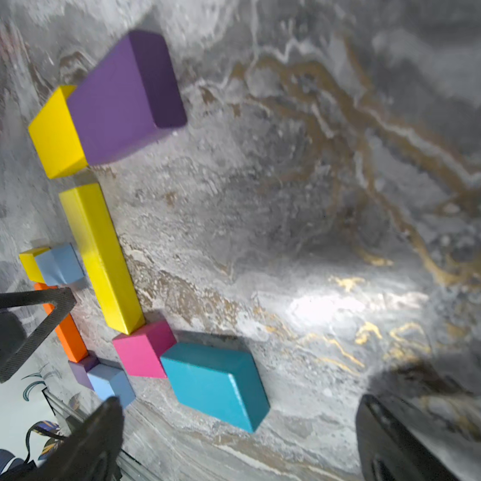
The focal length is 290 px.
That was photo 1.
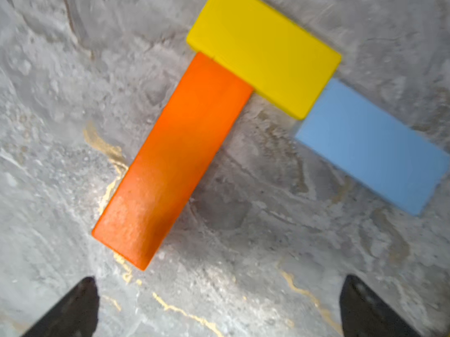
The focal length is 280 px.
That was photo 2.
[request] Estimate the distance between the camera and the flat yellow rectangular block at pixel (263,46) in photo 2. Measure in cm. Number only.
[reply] 11.8
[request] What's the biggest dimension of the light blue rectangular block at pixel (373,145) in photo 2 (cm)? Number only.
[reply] 6.0
